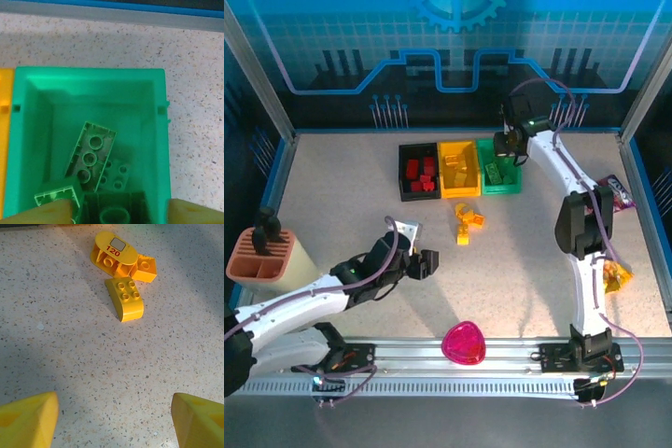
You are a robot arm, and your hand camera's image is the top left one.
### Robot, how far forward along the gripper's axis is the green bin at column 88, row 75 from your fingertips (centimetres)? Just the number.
10.1

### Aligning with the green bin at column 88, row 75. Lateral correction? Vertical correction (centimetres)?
left: 2.4; up: 3.8

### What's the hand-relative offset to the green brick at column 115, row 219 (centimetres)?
left: 0.2; down: 0.3; back: 0.3

